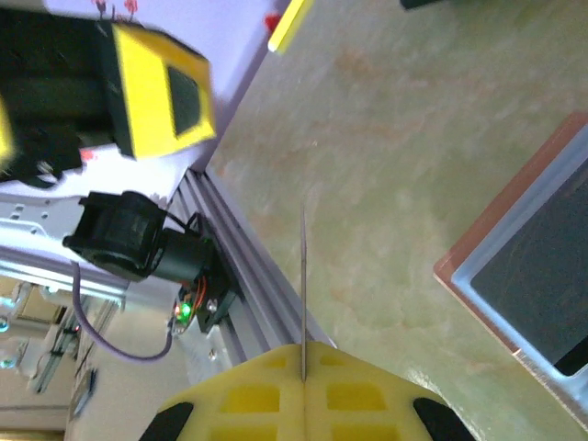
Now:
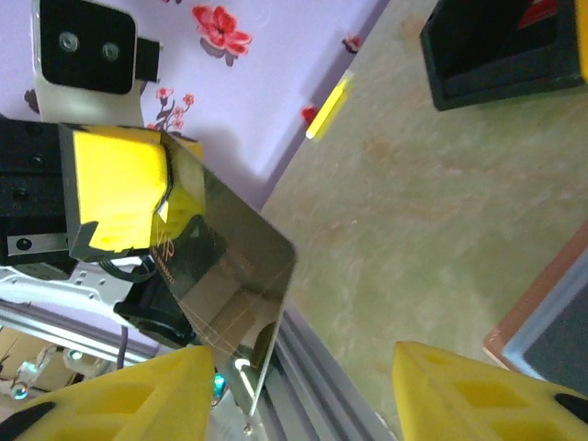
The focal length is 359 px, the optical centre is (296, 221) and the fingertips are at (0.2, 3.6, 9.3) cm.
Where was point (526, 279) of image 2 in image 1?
[483, 201]
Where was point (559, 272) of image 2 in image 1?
[517, 192]
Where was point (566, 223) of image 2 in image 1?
[530, 138]
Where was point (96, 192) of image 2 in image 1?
out of view
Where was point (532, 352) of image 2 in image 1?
[480, 276]
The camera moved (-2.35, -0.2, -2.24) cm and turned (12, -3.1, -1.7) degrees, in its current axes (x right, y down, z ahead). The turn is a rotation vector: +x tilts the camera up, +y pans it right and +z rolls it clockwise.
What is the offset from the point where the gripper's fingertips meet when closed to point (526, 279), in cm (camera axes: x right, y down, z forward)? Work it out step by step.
In image 1: (483, 201)
Lens distortion: small, but the parallax is too slight for a reliable depth
Depth ≈ 21.0 cm
Right of the camera ≈ 13.6 cm
Down from the camera ≈ 3.5 cm
From the fingertips = (right, down, depth) - fingertips = (13.6, 3.5, 21.0) - (0.2, 3.6, 9.3) = (13.4, -0.1, 11.7) cm
Would the fingertips close on that exact spot? no
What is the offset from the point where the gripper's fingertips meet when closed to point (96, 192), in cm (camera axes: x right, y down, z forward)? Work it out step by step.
In image 1: out of view, so can't triangulate
Depth ≈ 12.7 cm
Right of the camera = (x - centre x) * depth / focal length = (96 - 296) * 12.7 / 359 = -7.1 cm
Down from the camera = (y - centre y) * depth / focal length = (192 - 221) * 12.7 / 359 = -1.0 cm
From the fingertips = (right, down, depth) - fingertips = (-7.1, -1.0, 12.7) - (0.2, 3.6, 9.3) = (-7.3, -4.6, 3.4) cm
Would the fingertips close on that exact spot? no
